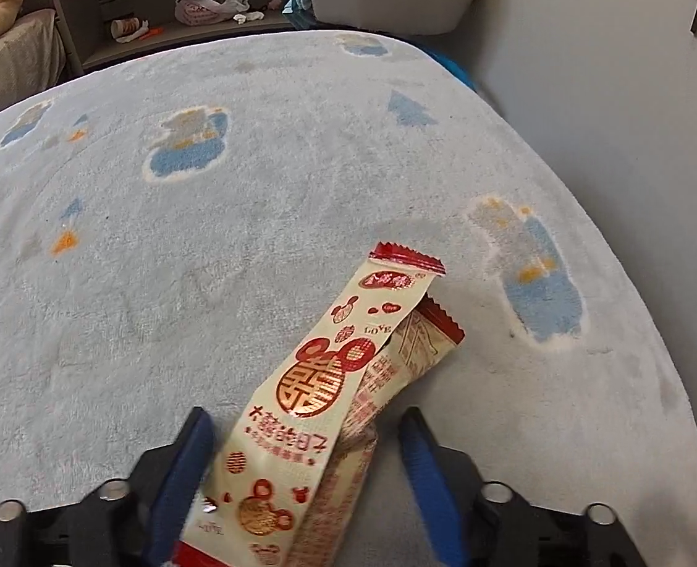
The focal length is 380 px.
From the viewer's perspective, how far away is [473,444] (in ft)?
0.381

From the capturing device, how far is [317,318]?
5.54 inches

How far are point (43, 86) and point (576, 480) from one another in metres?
1.392

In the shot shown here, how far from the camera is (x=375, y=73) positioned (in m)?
0.288

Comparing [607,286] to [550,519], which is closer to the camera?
[550,519]

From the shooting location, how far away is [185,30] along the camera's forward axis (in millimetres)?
839

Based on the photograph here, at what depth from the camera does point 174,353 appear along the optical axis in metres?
0.126

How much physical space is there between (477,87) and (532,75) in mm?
191

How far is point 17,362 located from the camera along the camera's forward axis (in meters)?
0.114

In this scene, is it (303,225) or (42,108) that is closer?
(303,225)

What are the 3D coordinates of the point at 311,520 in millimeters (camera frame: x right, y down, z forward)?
(-8, 61, 85)

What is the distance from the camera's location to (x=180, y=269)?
0.490 ft

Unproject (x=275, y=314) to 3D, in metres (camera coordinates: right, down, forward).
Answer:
(-0.027, 0.011, 0.140)

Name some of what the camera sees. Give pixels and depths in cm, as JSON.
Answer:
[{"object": "light blue blanket-covered table", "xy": [178, 278], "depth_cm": 14.7}]

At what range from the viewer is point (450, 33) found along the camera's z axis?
2.528 ft

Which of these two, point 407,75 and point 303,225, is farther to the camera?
point 407,75

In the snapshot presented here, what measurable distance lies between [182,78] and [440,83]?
21.9cm

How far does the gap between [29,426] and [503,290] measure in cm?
20.4
